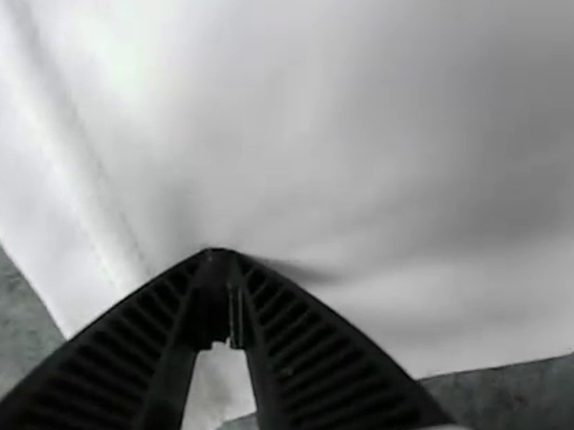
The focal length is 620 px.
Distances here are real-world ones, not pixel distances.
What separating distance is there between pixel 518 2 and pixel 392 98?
2.4cm

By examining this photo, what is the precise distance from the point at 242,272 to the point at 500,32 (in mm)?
60

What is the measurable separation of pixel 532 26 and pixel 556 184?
0.031m

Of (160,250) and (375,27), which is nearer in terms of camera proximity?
(375,27)

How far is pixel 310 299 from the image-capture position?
108 mm

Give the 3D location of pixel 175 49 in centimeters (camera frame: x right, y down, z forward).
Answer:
(-1.8, -2.6, 9.6)

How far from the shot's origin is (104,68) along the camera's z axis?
97 mm

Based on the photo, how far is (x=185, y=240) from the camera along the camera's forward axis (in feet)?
0.383

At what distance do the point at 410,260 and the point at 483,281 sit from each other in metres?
0.016

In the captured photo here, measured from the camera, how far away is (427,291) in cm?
12.5

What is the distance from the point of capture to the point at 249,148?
107 mm

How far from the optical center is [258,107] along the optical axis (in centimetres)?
10.3

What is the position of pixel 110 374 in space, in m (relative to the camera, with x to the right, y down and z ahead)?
(-0.026, 0.024, 0.093)

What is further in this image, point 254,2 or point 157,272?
point 157,272

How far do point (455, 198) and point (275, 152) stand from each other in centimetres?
3.4

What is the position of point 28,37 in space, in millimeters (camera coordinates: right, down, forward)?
(-40, -28, 93)

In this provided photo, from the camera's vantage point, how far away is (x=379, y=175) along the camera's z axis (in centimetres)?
11.1

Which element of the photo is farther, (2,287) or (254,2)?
(2,287)

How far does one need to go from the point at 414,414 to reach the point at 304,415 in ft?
0.050

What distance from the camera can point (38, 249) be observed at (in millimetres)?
116

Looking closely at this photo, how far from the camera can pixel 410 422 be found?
0.088 m
